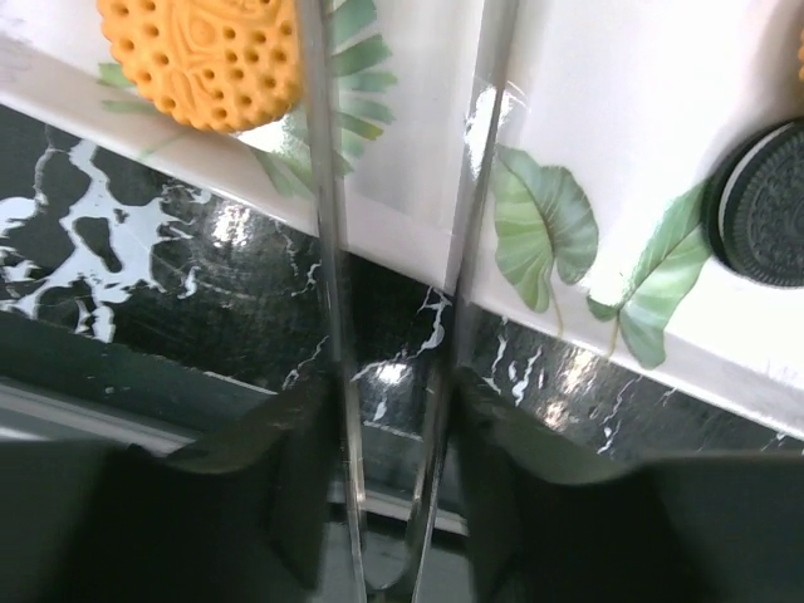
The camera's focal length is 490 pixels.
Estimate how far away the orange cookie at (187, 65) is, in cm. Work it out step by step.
Real size ≈ 4.0 cm
Edge pixels: (122, 65), (299, 65)
Apparent size = 299 - 122 = 177 px
Distance = focal length * real size / apparent size = 490 * 4.0 / 177 = 11.1 cm
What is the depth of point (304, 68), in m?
0.116
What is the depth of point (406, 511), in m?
0.189
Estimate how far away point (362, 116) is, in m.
0.126
